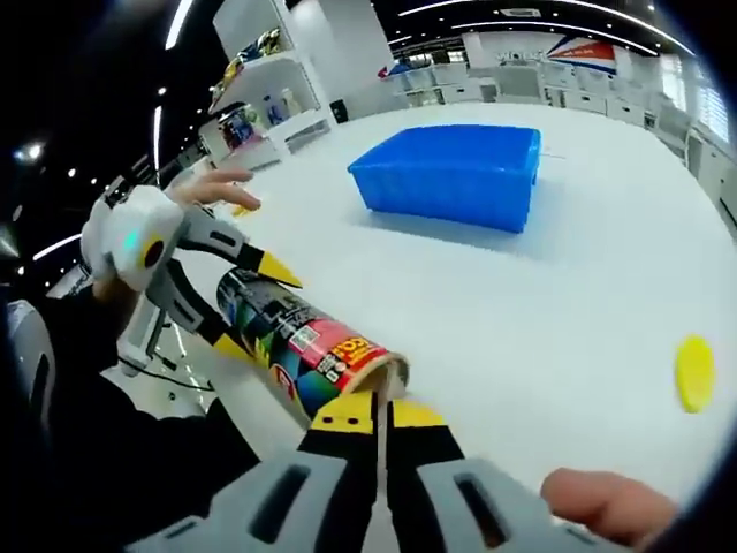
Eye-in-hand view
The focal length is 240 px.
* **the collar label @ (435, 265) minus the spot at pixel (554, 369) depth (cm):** Can't see any collar label
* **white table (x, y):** (553, 300)
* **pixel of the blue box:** (455, 173)
